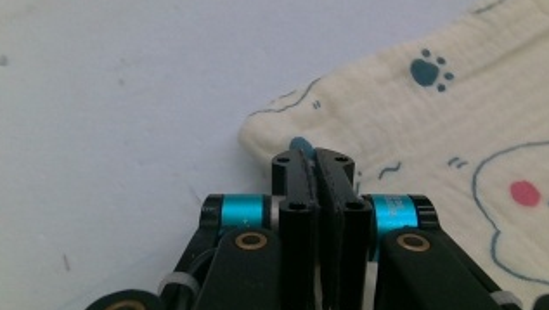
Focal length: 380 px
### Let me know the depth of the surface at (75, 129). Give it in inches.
approximately 5.3 inches

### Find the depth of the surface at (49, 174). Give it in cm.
approximately 12.5 centimeters

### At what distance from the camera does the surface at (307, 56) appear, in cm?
approximately 14.6 centimeters

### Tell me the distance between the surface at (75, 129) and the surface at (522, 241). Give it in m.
approximately 0.148 meters

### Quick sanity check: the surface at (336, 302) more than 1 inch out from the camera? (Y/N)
Y

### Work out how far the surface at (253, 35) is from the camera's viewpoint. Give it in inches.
approximately 6.1 inches

